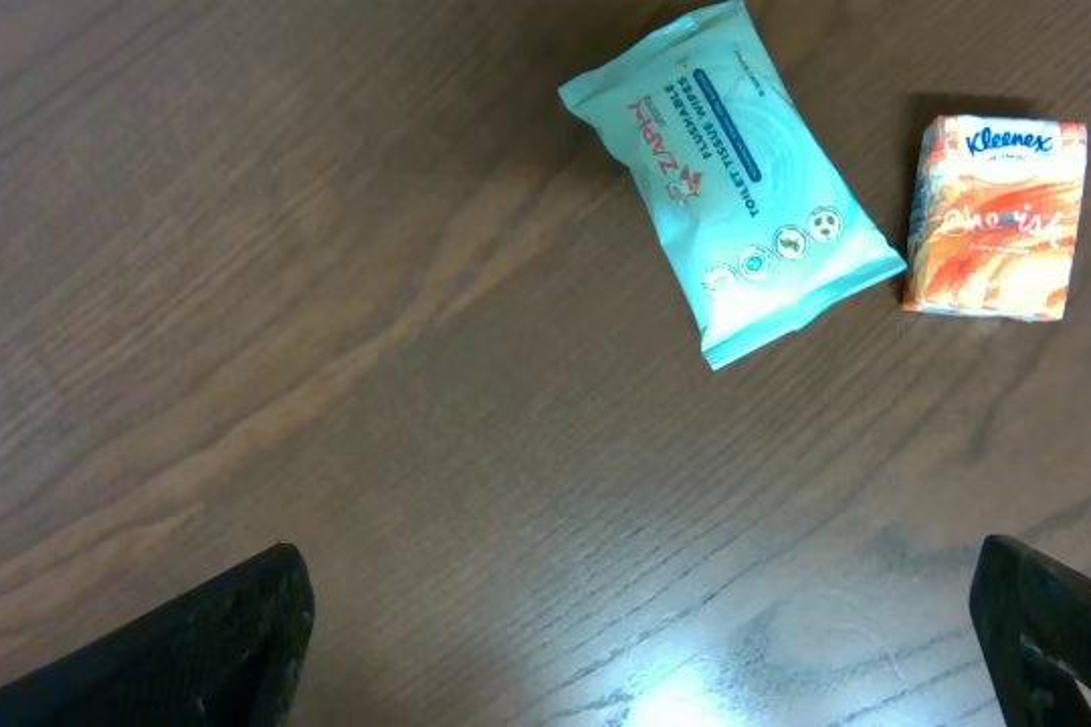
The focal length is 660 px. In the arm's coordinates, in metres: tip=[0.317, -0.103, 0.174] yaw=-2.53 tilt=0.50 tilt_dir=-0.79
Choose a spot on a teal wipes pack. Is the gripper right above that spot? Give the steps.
Teal wipes pack: pixel (772, 243)
Where the gripper would land: (674, 471)
Error right in the image: about 0.039 m
Error up in the image: about 0.090 m
Image right, in the arm's axes = (cos(yaw), sin(yaw)) = (cos(-2.53), sin(-2.53)) = (-0.819, -0.574)
Image up, in the arm's axes = (-sin(yaw), cos(yaw)) = (0.574, -0.819)
Move = error right * image right + error up * image up = 0.039 * (-0.819, -0.574) + 0.090 * (0.574, -0.819) = (0.020, -0.096) m
Target = tip + move = (0.317, -0.103) + (0.020, -0.096) = (0.337, -0.199) m
Distance to move = sqrt(0.020^2 + (-0.096)^2) = 0.098 m
Lined up (within 0.02 m)? 0.098 >= 0.02, so no
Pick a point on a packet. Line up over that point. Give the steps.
Packet: pixel (1003, 164)
Where the gripper would land: (674, 471)
Error right in the image: about 0.122 m
Error up in the image: about 0.116 m
Image right, in the arm's axes = (cos(yaw), sin(yaw)) = (cos(-2.53), sin(-2.53)) = (-0.819, -0.574)
Image up, in the arm's axes = (-sin(yaw), cos(yaw)) = (0.574, -0.819)
Move = error right * image right + error up * image up = 0.122 * (-0.819, -0.574) + 0.116 * (0.574, -0.819) = (-0.033, -0.165) m
Target = tip + move = (0.317, -0.103) + (-0.033, -0.165) = (0.284, -0.268) m
Distance to move = sqrt((-0.033)^2 + (-0.165)^2) = 0.168 m
Lined up already (within 0.02 m)? 0.168 >= 0.02, so no
